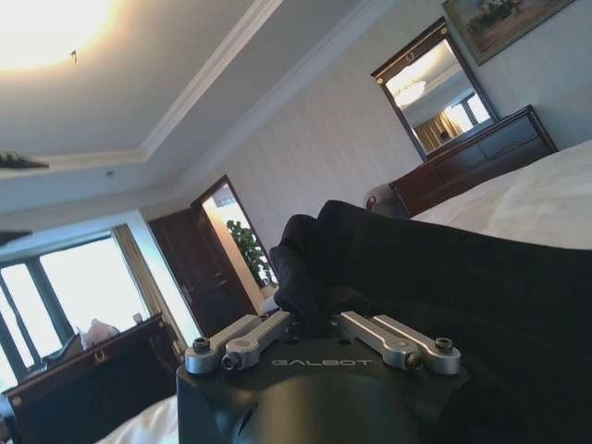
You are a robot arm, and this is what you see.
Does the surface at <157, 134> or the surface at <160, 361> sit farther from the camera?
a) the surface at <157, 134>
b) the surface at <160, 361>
a
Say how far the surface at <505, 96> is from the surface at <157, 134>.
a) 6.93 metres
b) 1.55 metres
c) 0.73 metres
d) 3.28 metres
d
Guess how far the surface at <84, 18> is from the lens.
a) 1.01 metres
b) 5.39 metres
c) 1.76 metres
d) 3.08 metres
c
